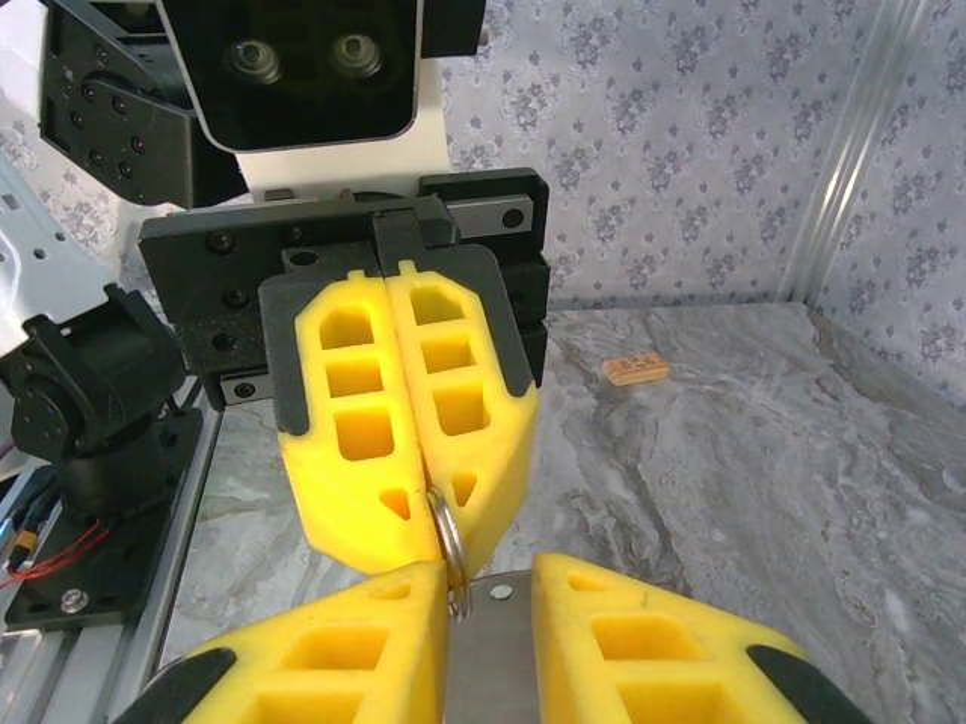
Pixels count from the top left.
To be level with the metal plate near (491, 677), the gripper must still advance 14.6 cm.
The end-effector-frame vertical offset from the gripper line to the metal plate near (491, 677) comes out to 21.9 cm down.
